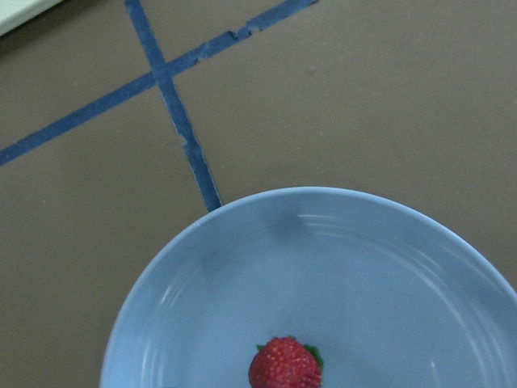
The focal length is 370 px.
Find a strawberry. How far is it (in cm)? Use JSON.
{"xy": [284, 364], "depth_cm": 18.3}
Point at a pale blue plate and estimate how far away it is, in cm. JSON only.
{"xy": [347, 271], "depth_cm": 19.3}
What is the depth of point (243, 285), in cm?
20.2
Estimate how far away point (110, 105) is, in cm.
23.9
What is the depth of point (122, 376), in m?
0.19
